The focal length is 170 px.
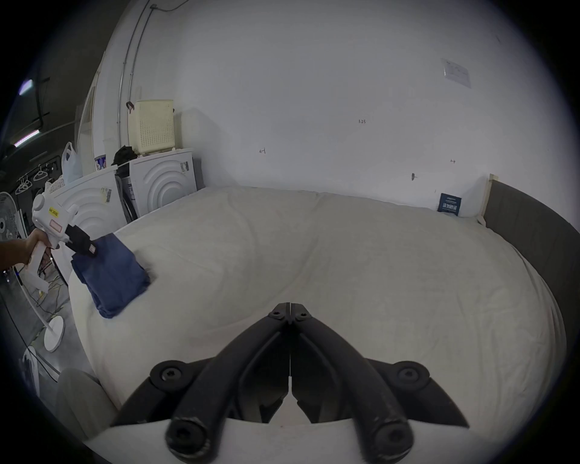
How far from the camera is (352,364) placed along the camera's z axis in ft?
0.166

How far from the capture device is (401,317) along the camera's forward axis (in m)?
0.254

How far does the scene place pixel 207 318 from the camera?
0.863ft

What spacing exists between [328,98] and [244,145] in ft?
2.136

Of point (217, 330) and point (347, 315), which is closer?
point (217, 330)

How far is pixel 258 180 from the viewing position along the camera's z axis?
1.191m

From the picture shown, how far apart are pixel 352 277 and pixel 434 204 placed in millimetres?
944

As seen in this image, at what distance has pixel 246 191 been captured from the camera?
101.6 centimetres

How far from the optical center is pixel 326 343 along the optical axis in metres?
0.067

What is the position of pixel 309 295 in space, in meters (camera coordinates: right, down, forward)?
(0.037, 0.124, 0.318)

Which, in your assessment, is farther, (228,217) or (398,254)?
(228,217)

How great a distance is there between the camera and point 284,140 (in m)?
1.004

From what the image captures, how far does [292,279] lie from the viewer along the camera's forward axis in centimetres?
35.8

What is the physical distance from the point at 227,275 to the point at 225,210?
422mm

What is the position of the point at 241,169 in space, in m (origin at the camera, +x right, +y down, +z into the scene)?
(-0.363, -0.474, 1.200)

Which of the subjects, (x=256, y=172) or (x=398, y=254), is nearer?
(x=398, y=254)

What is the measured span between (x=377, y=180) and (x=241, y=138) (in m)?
0.963

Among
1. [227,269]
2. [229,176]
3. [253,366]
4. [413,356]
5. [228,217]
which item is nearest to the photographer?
[253,366]

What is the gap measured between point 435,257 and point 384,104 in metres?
0.863

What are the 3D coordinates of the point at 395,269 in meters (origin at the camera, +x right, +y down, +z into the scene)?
(0.263, 0.093, 0.372)

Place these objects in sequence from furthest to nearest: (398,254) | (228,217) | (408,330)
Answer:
(228,217), (398,254), (408,330)

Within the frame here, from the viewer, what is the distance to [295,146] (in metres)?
0.999

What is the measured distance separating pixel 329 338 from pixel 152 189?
4.169 feet
